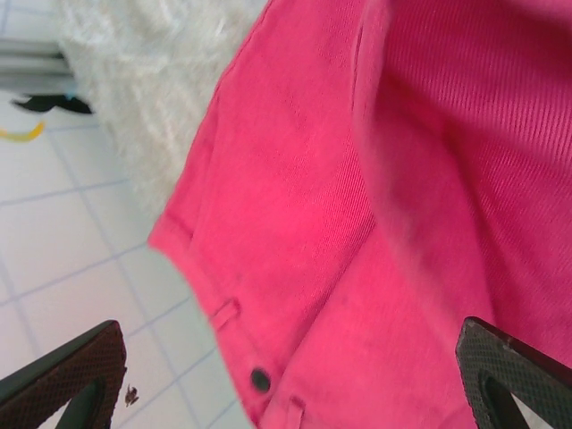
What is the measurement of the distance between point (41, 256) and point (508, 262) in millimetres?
396

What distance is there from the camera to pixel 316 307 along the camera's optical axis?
25.4 cm

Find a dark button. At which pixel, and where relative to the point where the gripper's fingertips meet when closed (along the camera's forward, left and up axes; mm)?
(260,380), offset (212, 23, -110)

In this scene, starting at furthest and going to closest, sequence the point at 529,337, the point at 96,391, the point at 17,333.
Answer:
the point at 17,333 → the point at 529,337 → the point at 96,391

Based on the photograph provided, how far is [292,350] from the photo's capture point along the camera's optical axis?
283mm

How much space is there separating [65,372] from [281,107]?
188mm

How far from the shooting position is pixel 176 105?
0.291 m

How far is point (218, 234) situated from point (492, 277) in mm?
205

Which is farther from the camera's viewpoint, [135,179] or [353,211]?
[135,179]

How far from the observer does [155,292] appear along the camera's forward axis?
413 mm

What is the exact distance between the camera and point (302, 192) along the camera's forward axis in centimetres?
23.1

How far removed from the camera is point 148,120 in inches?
12.58

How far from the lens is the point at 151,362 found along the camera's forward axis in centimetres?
38.2

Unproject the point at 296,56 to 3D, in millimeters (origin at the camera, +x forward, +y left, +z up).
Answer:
(208, -7, 96)

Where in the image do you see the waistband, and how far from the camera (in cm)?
(242, 346), 31.9 cm

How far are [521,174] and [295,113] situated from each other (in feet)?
0.417

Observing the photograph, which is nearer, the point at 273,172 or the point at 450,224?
the point at 450,224

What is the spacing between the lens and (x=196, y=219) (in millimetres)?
310

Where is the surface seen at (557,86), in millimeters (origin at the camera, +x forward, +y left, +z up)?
(105, -82, 40)
